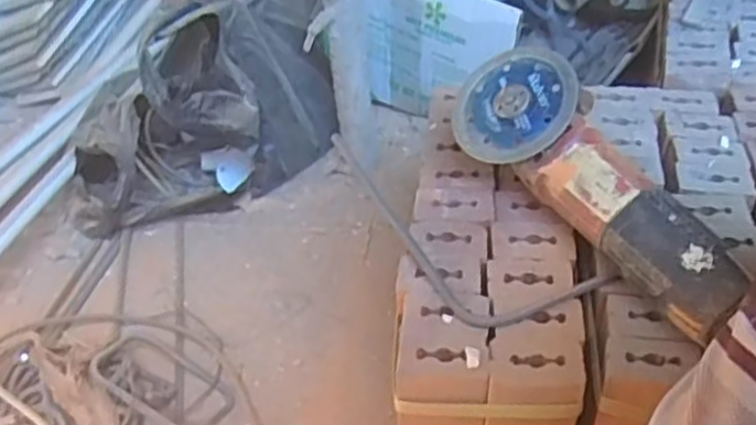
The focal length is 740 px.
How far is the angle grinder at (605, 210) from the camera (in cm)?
54.7
